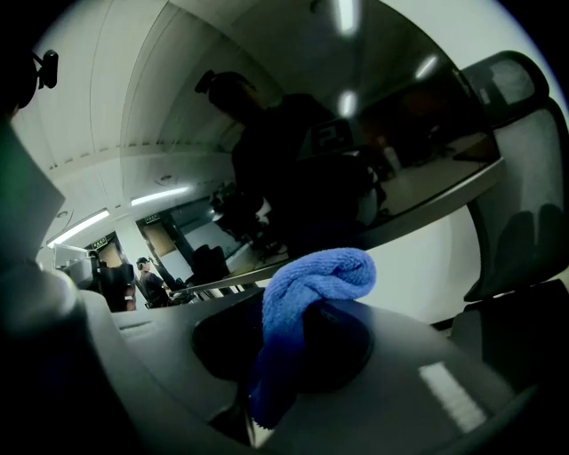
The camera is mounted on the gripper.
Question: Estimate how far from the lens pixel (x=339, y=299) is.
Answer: 0.074 metres.

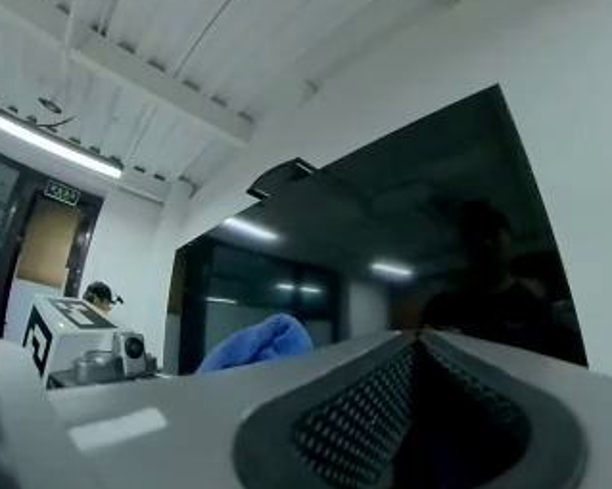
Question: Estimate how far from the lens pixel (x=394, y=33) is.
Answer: 1.212 metres.

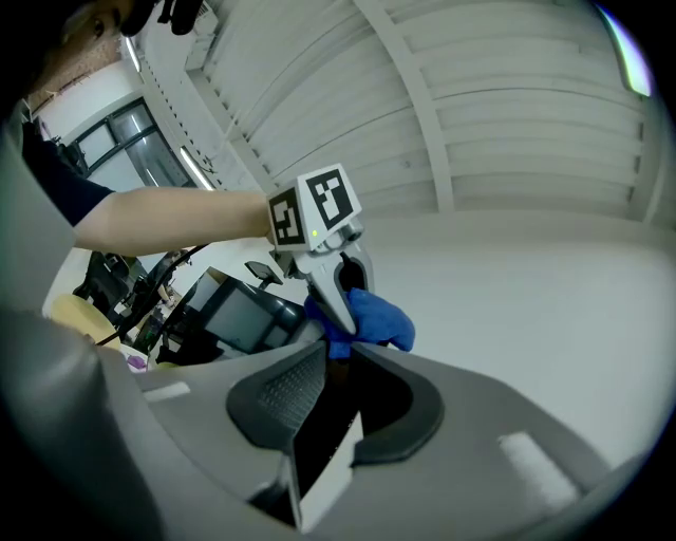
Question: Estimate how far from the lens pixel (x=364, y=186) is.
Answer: 1.289 metres.

